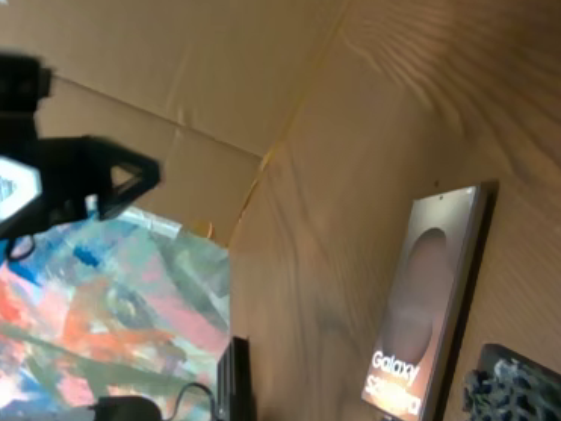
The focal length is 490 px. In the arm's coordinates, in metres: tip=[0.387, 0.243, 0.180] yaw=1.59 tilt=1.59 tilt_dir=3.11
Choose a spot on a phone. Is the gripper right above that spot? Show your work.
Phone: at (424, 309)
Going straight down, the gripper lands: right of the picture
Offset right in the picture: about -0.042 m
Offset up in the picture: about 0.208 m
Picture right, in the arm's axes = (cos(yaw), sin(yaw)) = (cos(1.59), sin(1.59)) = (-0.019, 1.000)
Picture up, in the arm's axes = (-sin(yaw), cos(yaw)) = (-1.000, -0.019)
Move = offset right * picture right + offset up * picture up = -0.042 * (-0.019, 1.000) + 0.208 * (-1.000, -0.019) = (-0.207, -0.046) m
Goal = tip + move = (0.387, 0.243) + (-0.207, -0.046) = (0.180, 0.197) m
Distance to move = sqrt((-0.207)^2 + (-0.046)^2) = 0.212 m
Lined up (within 0.02 m)? 0.212 >= 0.02, so no
